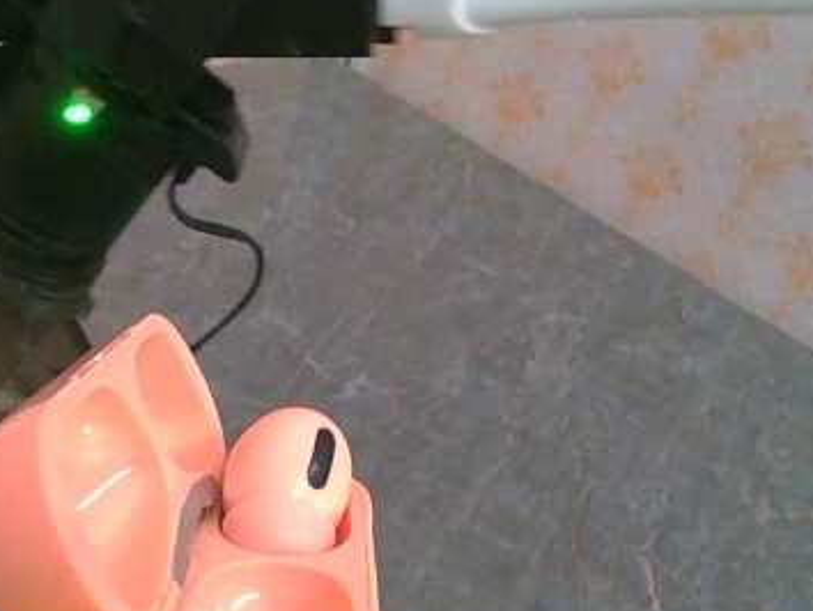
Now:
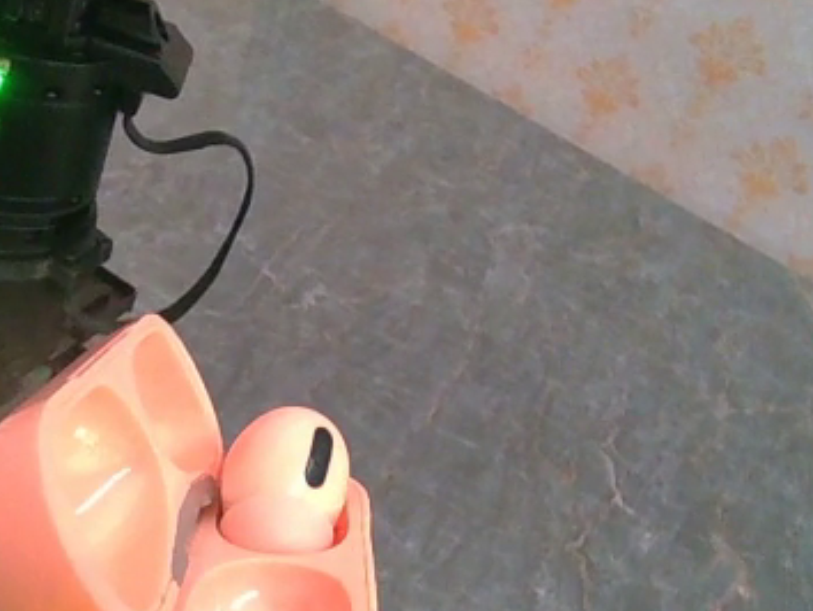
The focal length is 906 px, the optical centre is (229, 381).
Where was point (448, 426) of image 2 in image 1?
[486, 524]
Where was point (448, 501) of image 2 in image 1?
[484, 604]
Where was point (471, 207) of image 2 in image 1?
[514, 295]
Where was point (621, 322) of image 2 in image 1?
[662, 418]
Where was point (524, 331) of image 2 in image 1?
[564, 427]
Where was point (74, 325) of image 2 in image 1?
hidden
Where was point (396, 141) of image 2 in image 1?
[440, 225]
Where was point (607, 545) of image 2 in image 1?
out of view
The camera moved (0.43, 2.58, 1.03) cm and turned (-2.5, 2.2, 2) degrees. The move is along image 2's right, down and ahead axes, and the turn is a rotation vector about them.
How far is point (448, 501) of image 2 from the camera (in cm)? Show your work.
Match in image 1: (484, 604)
Lens distortion: small
With the camera's turn undone = (484, 604) rotated by (2.5, -2.2, -2) degrees = (451, 552)
Shift in y = 552 - 501 = 51 px
Pixels from centre = 552 - 381 = 171 px
Depth = (focal length * move down - pixels from centre * move ahead) / shift = (906 * 2.58 - 171 * 1.03) / 51 = (2337.48 - 176.13) / 51 = 2161.35 / 51 = 42.4 cm
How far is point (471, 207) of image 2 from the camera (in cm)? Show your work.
Match in image 1: (514, 295)
Lens distortion: small
With the camera's turn undone = (514, 295) rotated by (2.5, -2.2, -2) degrees = (474, 247)
Shift in y = 247 - 207 = 40 px
Pixels from centre = 247 - 381 = -134 px
Depth = (focal length * move down - pixels from centre * move ahead) / shift = (906 * 2.58 - (-134) * 1.03) / 40 = (2337.48 - (-138.02)) / 40 = 2475.5 / 40 = 61.9 cm
